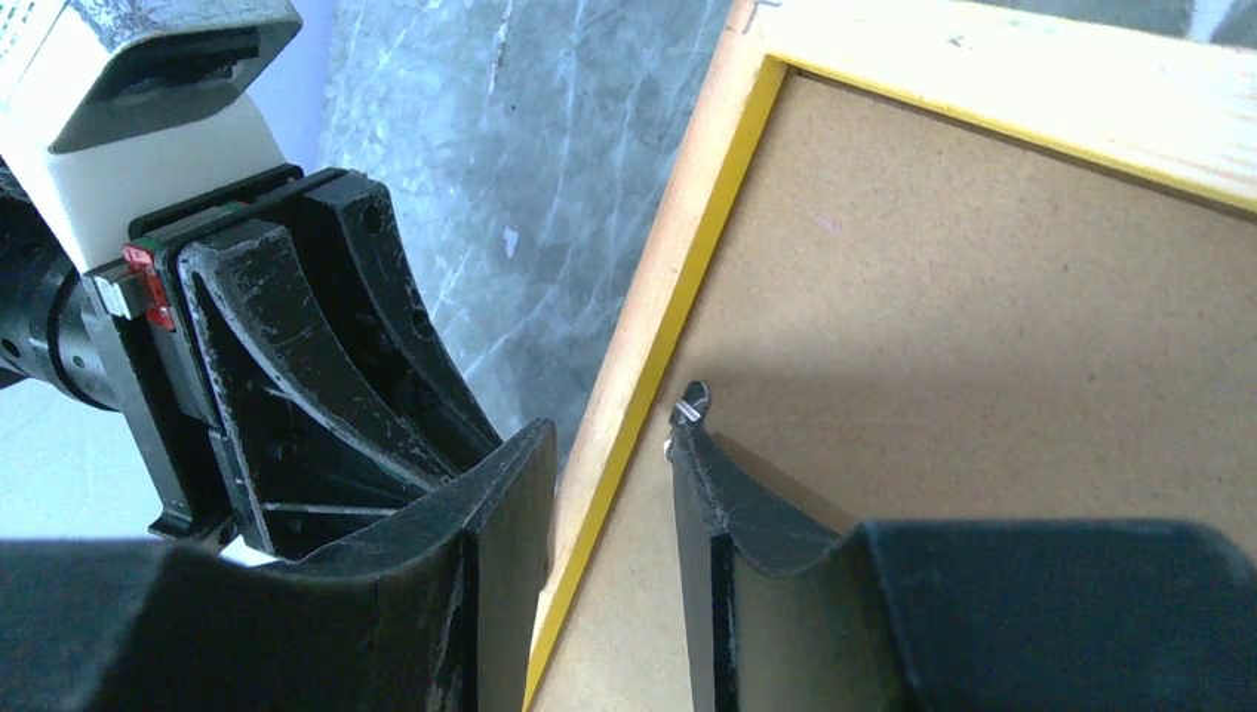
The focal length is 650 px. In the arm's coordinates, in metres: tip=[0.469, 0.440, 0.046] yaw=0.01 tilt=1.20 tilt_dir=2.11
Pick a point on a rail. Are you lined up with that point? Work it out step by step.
Rail: pixel (675, 267)
Going straight down, the gripper lands at: (674, 431)
Offset right in the image ~ 0.012 m
Offset up in the image ~ 0.038 m
Image right, in the arm's axes = (cos(yaw), sin(yaw)) = (cos(0.01), sin(0.01)) = (1.000, 0.010)
Image up, in the arm's axes = (-sin(yaw), cos(yaw)) = (-0.010, 1.000)
Move = offset right * image right + offset up * image up = 0.012 * (1.000, 0.010) + 0.038 * (-0.010, 1.000) = (0.012, 0.038) m
New position = tip + move = (0.469, 0.440) + (0.012, 0.038) = (0.481, 0.478) m
Length of the move = sqrt(0.012**2 + 0.038**2) = 0.040 m
Lined up (within 0.02 m)? 0.040 >= 0.02, so no
